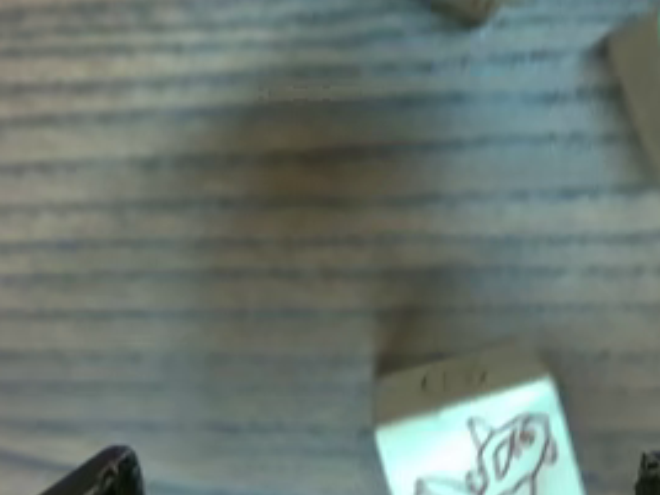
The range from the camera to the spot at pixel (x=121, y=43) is 15.5 centimetres.
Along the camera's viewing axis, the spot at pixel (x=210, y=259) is 15.9 centimetres out.
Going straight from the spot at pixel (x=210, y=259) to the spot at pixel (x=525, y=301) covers 6.2 centimetres.
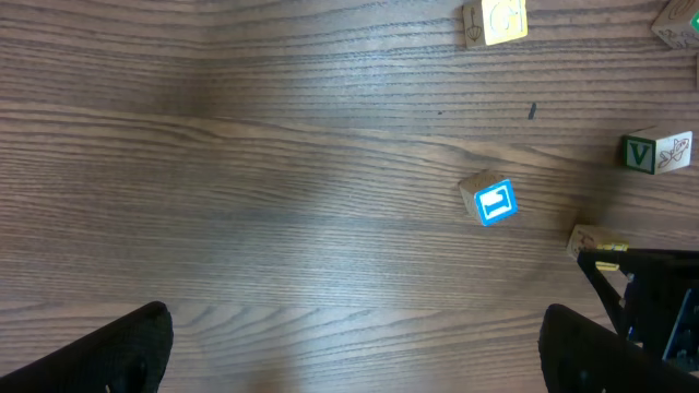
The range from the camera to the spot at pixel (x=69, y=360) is 6.4 centimetres.
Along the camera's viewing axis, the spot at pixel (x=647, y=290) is 22.9 centimetres out.
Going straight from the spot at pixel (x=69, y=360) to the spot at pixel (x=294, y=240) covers 23.5 centimetres.
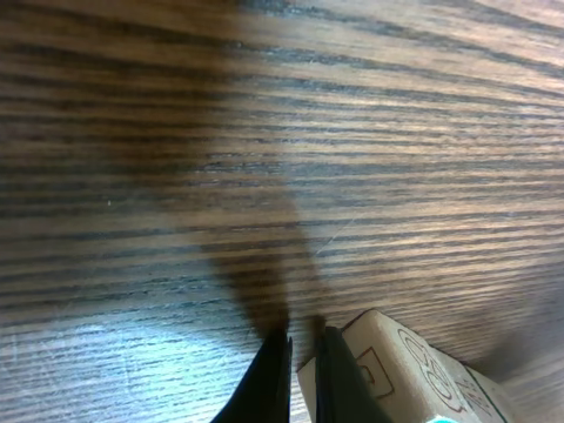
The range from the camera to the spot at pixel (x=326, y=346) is 8.3 centimetres.
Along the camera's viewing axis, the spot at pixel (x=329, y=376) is 7.1 centimetres out.
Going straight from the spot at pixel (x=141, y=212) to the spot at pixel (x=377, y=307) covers 6.5 centimetres.
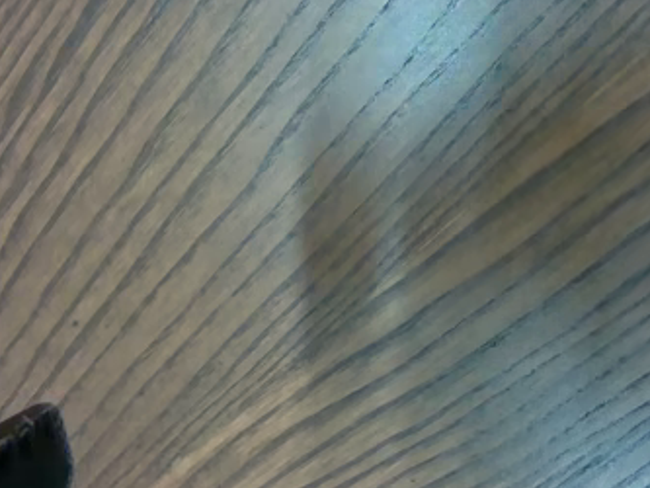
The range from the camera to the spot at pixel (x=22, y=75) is 19.9 centimetres.
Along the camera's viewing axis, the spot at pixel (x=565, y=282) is 16.4 centimetres out.
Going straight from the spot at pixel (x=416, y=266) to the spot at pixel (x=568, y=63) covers 6.6 centimetres.
